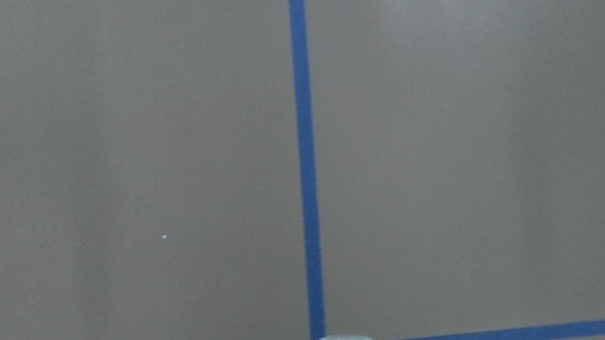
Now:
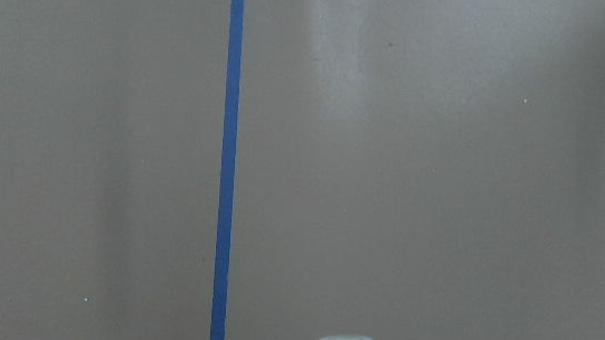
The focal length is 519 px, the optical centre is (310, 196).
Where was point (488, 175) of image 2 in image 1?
[586, 52]
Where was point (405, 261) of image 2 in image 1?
[506, 157]
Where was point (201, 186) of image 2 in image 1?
[272, 97]
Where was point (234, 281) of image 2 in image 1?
[323, 199]
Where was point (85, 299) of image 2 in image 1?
[162, 237]
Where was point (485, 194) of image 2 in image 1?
[586, 74]
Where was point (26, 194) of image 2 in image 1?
[75, 126]
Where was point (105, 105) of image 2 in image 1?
[150, 15]
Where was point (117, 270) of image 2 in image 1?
[193, 201]
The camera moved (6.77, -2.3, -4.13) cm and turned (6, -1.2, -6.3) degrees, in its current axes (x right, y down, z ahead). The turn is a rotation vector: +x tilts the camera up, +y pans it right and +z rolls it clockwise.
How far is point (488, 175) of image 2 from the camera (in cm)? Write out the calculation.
Match in image 1: (586, 52)
Lens distortion: small
With the camera's turn undone = (586, 52) rotated by (-6, 1.2, 6.3) degrees = (605, 139)
Parallax in x = 605 - 488 = 117 px
Pixels from centre = 605 - 310 = 295 px
Depth = (focal length × move right - pixels from centre × move ahead) / parallax = (519 × 6.77 - 295 × (-4.13)) / 117 = (3513.63 - (-1218.35)) / 117 = 4731.98 / 117 = 40.4 cm
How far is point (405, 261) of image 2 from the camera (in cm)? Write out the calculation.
Match in image 1: (506, 157)
Lens distortion: small
With the camera's turn undone = (506, 157) rotated by (-6, 1.2, 6.3) degrees = (519, 234)
Parallax in x = 519 - 405 = 114 px
Pixels from centre = 519 - 310 = 209 px
Depth = (focal length × move right - pixels from centre × move ahead) / parallax = (519 × 6.77 - 209 × (-4.13)) / 114 = (3513.63 - (-863.17)) / 114 = 4376.8 / 114 = 38.4 cm
